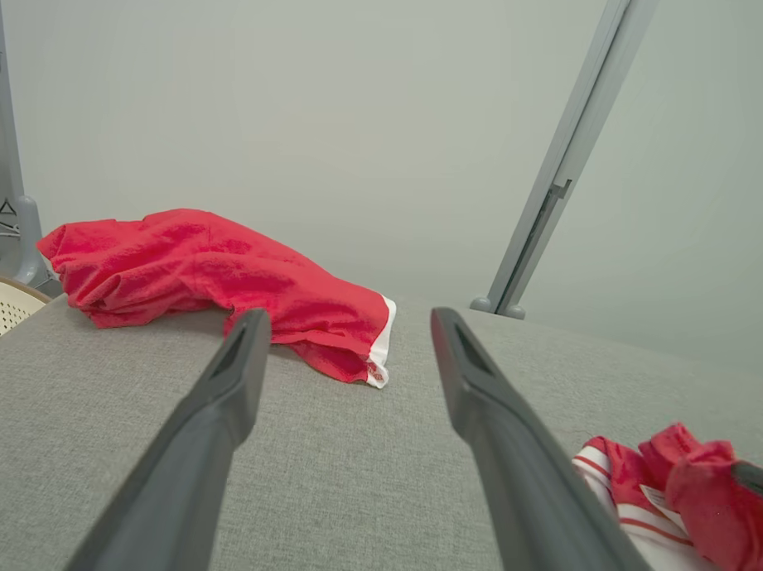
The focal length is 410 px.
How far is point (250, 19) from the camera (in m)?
0.637
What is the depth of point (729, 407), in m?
0.429
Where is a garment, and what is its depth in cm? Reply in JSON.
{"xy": [181, 261], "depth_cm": 31.4}
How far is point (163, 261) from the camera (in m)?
0.313
